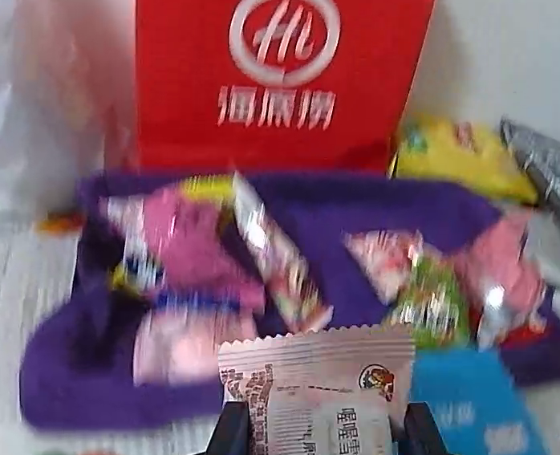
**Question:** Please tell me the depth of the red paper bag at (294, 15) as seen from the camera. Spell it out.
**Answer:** Thirty-five centimetres.

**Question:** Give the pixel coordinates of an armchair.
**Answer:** Not in view.

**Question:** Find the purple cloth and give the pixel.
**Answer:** (110, 376)

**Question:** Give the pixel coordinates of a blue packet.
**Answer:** (495, 424)

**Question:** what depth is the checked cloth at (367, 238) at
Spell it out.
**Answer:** No checked cloth visible.

